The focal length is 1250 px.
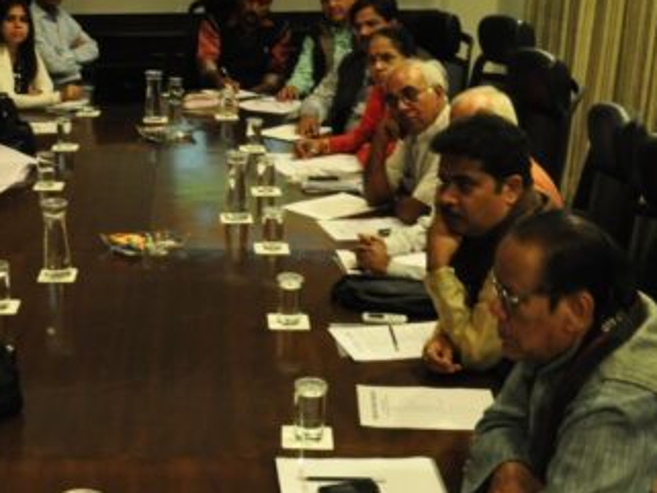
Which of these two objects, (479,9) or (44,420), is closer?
(44,420)

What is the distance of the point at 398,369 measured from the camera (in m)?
2.77

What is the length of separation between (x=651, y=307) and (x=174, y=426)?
90 centimetres

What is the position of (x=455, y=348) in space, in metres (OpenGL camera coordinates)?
(0.27, -0.22, -2.76)

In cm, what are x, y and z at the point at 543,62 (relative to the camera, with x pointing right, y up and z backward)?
(83, 72, -509)

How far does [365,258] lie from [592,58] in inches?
141

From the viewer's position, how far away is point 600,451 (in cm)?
197

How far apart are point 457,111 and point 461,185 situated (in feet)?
3.08

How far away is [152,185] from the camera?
4.35 metres

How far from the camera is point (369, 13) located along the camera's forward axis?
5590mm

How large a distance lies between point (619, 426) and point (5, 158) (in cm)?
321

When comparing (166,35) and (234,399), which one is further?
(166,35)

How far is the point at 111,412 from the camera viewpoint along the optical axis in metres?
2.47

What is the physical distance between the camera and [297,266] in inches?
136

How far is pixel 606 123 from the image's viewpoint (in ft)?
12.8

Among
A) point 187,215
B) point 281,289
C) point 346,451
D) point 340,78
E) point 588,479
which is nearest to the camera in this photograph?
point 588,479

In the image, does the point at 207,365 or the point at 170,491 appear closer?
the point at 170,491

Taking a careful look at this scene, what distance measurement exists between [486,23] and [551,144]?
72.6 inches

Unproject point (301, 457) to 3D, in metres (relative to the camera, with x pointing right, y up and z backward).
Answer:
(-0.05, -0.39, -2.31)

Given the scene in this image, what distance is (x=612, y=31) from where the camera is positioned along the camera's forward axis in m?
6.37

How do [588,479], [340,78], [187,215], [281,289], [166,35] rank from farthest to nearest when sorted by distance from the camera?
1. [166,35]
2. [340,78]
3. [187,215]
4. [281,289]
5. [588,479]

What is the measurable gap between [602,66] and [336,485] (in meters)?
4.69

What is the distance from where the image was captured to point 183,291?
3.21m
